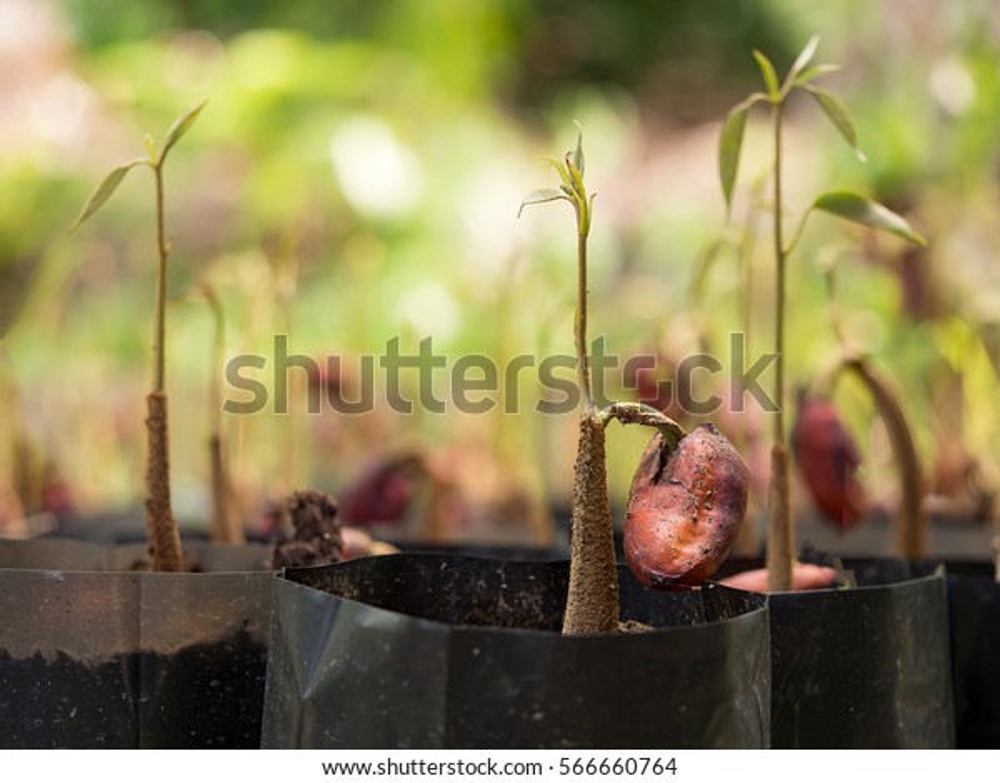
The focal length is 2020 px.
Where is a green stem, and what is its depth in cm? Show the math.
Location: (780, 445)
Opposite edges: (777, 102), (780, 588)
Span in pixels = √((780 − 777)² + (588 − 102)²) = 486 px
True span ≈ 14.8 cm
Distance = focal length × true span / span in pixels = 2020 × 14.8 / 486 = 61.5 cm
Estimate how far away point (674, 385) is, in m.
0.802
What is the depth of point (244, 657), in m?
0.583
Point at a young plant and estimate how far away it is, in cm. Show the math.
Location: (784, 249)
Opposite edges: (784, 588), (814, 39)
Span in pixels = √((814 − 784)² + (588 − 39)²) = 550 px
True span ≈ 16.7 cm
Distance = focal length × true span / span in pixels = 2020 × 16.7 / 550 = 61.3 cm
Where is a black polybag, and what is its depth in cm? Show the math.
Location: (507, 658)
Opposite edges: (272, 648), (767, 673)
Span in pixels = √((767 − 272)² + (673 − 648)²) = 496 px
True span ≈ 12.4 cm
Distance = focal length × true span / span in pixels = 2020 × 12.4 / 496 = 50.5 cm
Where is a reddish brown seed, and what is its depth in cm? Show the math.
Location: (685, 508)
Opposite edges: (655, 587), (715, 428)
Span in pixels = √((715 − 655)² + (587 − 428)²) = 170 px
True span ≈ 4.4 cm
Distance = focal length × true span / span in pixels = 2020 × 4.4 / 170 = 52.3 cm
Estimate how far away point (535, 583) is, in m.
0.594
